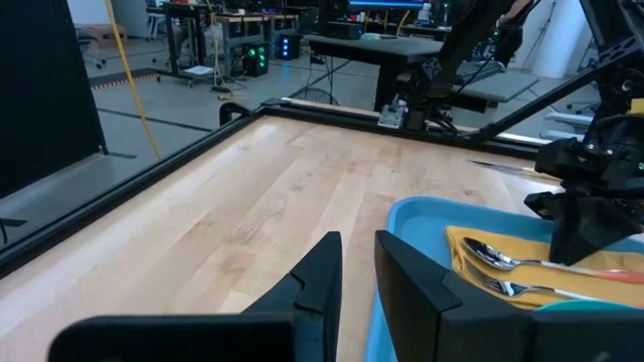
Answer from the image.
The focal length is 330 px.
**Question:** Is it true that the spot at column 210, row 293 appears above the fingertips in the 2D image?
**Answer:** no

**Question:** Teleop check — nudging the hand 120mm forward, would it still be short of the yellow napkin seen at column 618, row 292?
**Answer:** yes

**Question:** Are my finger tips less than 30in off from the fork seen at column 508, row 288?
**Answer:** yes

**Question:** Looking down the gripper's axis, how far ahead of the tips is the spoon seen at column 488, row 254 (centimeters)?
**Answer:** 23.5cm

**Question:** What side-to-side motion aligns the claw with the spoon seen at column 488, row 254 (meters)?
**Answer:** right 0.182m

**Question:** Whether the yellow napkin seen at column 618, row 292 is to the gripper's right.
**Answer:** yes

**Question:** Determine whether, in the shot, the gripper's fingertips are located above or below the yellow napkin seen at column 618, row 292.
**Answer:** above

